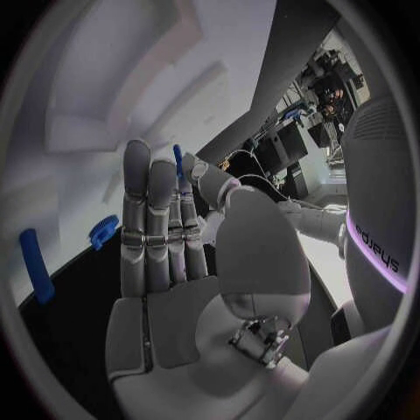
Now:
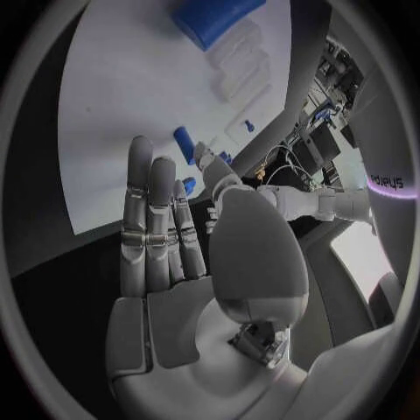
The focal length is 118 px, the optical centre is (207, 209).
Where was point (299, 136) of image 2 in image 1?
[266, 133]
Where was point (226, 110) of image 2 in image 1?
[116, 134]
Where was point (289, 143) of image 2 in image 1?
[255, 138]
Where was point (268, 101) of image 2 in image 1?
[222, 98]
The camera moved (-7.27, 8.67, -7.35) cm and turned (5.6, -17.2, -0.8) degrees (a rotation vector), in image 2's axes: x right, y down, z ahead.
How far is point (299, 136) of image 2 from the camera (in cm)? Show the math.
In image 1: (266, 133)
Lens distortion: too large to triangulate
Depth by eye ≈ 88.1 cm
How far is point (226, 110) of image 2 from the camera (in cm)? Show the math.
In image 1: (116, 134)
Lens distortion: too large to triangulate
Depth by eye ≈ 15.8 cm
